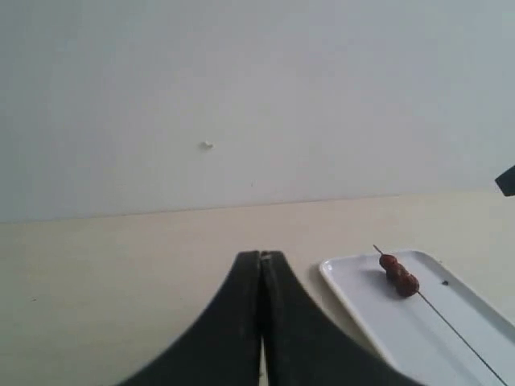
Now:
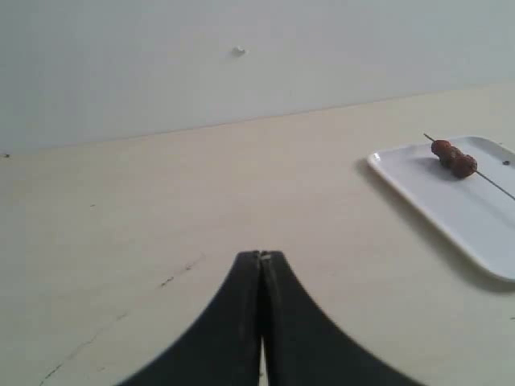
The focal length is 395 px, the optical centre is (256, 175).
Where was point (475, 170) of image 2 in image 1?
[417, 291]
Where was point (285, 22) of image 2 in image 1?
[254, 124]
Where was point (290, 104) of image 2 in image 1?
[252, 196]
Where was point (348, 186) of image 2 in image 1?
hidden
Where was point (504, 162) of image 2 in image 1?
[443, 282]
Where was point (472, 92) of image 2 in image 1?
[419, 202]
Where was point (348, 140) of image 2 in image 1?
[303, 242]
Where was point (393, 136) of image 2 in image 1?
[345, 242]
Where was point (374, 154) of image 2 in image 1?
[326, 263]
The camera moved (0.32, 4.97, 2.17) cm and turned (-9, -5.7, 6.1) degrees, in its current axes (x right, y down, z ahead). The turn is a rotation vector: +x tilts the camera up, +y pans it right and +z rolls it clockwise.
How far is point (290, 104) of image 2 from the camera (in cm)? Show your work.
In image 1: (252, 196)
Lens distortion: small
Without the rotation = (252, 196) rotated by (9, 5.7, -6.1) degrees = (290, 132)
Parallax in y = 132 - 104 = 28 px
Pixels from centre = 132 - 175 = -43 px
Depth = (focal length × move down - pixels from centre × move ahead) / parallax = (395 × 4.97 - (-43) × 2.17) / 28 = (1963.15 - (-93.31)) / 28 = 2056.46 / 28 = 73.4 cm
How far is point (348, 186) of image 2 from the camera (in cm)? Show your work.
In image 1: hidden, so can't triangulate
Depth by eye ≈ 49.1 cm
